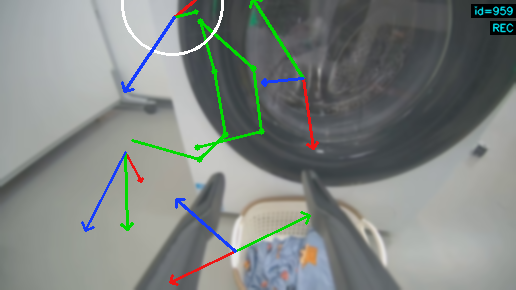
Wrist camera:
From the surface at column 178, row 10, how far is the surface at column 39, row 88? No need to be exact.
32in.
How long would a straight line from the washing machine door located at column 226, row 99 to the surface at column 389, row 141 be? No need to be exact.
12in.
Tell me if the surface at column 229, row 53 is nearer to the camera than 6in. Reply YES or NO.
NO.
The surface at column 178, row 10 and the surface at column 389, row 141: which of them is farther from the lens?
The surface at column 389, row 141.
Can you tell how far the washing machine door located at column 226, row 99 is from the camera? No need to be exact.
14in.
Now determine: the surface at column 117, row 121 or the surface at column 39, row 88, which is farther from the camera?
The surface at column 117, row 121.
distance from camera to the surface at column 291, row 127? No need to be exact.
16in.
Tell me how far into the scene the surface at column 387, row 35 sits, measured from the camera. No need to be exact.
13in.
